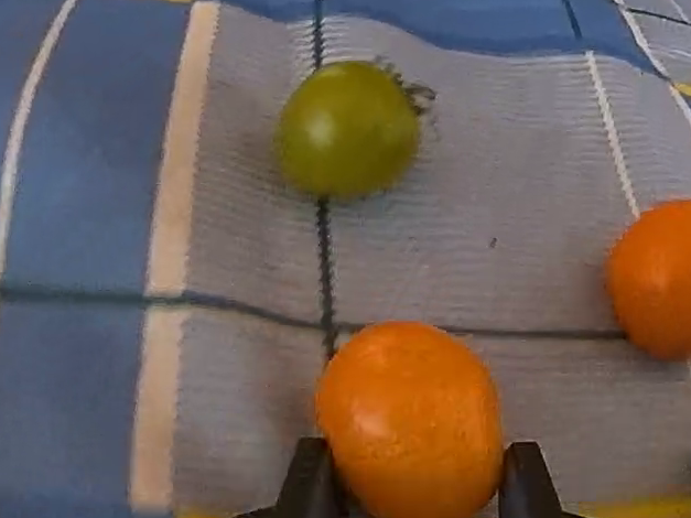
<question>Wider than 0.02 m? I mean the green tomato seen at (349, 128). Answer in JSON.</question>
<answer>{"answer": true}</answer>
